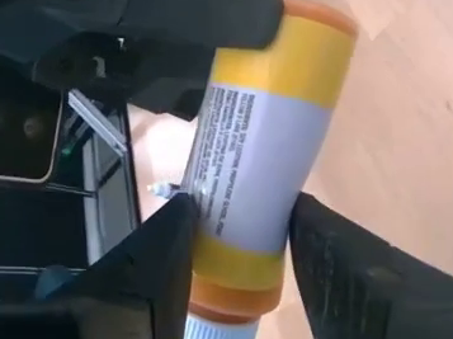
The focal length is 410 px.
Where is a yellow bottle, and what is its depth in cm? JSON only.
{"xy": [274, 85], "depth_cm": 9.2}
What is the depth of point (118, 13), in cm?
10.0
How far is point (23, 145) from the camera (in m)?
0.162
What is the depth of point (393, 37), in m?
0.328
